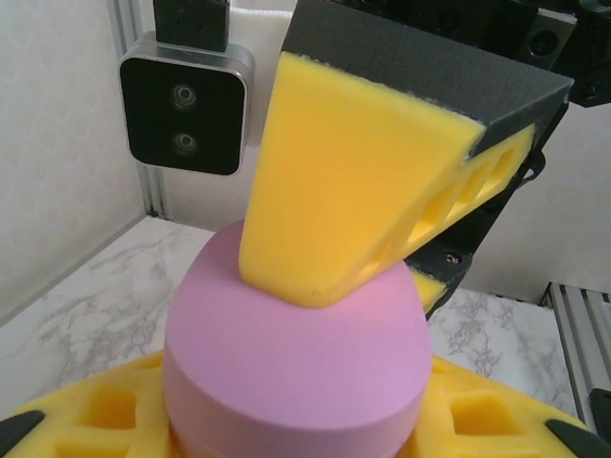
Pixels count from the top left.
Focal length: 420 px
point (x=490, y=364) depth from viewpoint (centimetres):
53.0
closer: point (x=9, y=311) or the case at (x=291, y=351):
case at (x=291, y=351)
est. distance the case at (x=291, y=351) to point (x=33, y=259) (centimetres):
68.2
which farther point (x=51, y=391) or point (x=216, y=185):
point (x=216, y=185)
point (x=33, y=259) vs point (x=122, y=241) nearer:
point (x=33, y=259)
